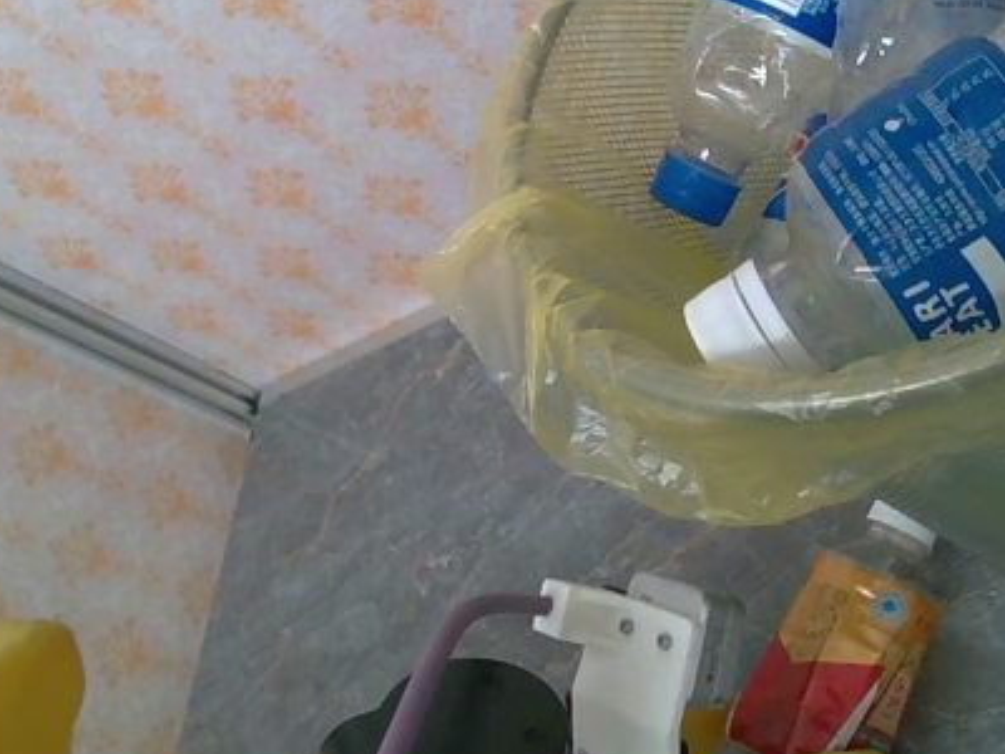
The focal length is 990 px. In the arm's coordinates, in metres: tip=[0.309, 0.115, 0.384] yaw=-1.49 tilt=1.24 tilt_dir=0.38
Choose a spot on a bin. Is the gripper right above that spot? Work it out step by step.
Bin: pixel (591, 365)
Where the gripper would land: below the picture
Gap right in the picture: about -0.068 m
Gap up in the picture: about 0.112 m
Picture right, in the arm's axes = (cos(yaw), sin(yaw)) = (cos(-1.49), sin(-1.49)) = (0.081, -0.997)
Picture up, in the arm's axes = (-sin(yaw), cos(yaw)) = (0.997, 0.081)
Move = gap right * picture right + gap up * picture up = -0.068 * (0.081, -0.997) + 0.112 * (0.997, 0.081) = (0.106, 0.077) m
New position = tip + move = (0.309, 0.115) + (0.106, 0.077) = (0.415, 0.192) m
Distance to move = sqrt(0.106^2 + 0.077^2) = 0.131 m
Lined up (within 0.02 m)? 0.131 >= 0.02, so no
